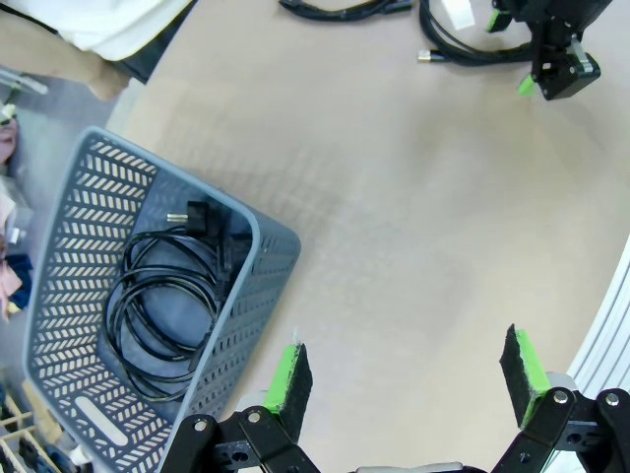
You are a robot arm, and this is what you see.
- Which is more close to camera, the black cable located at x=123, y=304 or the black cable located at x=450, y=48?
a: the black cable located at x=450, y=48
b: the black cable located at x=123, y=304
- a: the black cable located at x=450, y=48
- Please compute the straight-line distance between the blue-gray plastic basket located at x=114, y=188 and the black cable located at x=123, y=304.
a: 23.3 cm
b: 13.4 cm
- b: 13.4 cm
